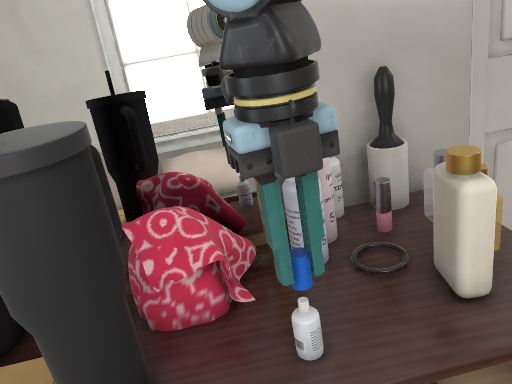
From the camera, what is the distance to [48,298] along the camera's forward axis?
31.0 cm

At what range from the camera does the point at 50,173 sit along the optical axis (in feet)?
0.95

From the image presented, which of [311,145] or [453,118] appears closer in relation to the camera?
[311,145]

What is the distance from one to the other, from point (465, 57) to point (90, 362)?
0.67 m

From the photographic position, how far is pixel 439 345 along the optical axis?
1.309 feet

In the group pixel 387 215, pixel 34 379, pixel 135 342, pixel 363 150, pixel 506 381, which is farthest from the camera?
pixel 363 150

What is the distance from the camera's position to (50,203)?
0.29 metres

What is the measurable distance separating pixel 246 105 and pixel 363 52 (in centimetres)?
40.7

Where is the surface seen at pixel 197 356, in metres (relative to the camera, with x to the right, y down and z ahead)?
(-0.060, 0.168, 0.437)

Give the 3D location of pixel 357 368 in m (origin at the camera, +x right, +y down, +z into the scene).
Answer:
(0.093, 0.161, 0.390)

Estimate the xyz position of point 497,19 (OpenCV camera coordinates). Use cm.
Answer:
(42.2, -30.1, 74.6)

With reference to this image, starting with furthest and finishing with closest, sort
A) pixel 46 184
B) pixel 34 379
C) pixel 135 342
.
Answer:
pixel 34 379
pixel 135 342
pixel 46 184

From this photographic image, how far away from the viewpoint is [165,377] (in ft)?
1.37

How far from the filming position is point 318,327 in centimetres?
39.7

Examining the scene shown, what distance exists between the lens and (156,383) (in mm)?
412

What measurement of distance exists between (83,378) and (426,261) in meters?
0.40

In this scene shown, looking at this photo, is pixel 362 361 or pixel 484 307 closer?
pixel 362 361

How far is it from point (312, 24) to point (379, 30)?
0.38 metres

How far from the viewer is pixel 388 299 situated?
0.47 meters

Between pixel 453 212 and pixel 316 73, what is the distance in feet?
0.72

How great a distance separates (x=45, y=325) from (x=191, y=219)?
201mm

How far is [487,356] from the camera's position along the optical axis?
0.38 meters

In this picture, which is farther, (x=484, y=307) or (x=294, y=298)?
(x=294, y=298)
